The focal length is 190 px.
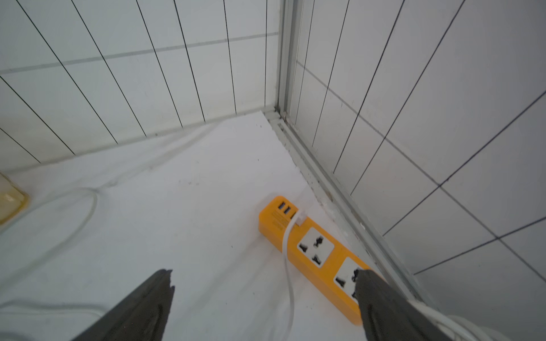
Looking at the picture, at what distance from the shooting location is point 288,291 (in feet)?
0.73

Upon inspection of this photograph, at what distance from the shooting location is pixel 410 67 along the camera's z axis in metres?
0.22

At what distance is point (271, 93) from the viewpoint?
439mm

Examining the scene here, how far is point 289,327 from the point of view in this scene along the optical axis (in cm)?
20.2

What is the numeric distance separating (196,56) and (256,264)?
0.34 metres

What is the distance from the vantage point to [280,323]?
20.4 centimetres

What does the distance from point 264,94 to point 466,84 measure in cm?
33.1

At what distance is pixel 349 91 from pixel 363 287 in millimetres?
292

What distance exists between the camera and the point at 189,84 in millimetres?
371

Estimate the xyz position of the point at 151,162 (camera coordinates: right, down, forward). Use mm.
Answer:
(-209, -14, 352)

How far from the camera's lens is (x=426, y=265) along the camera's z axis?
251 millimetres

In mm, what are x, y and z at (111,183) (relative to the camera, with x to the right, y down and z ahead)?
(-260, 20, 322)

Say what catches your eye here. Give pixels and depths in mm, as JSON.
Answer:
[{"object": "orange strip", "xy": [312, 248], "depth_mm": 223}]

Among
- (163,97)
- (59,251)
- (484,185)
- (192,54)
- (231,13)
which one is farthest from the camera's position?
(163,97)

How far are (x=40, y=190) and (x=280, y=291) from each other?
408mm

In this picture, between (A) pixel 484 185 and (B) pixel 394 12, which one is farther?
(B) pixel 394 12

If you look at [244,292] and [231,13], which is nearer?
[244,292]

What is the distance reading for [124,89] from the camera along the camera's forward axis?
344 millimetres
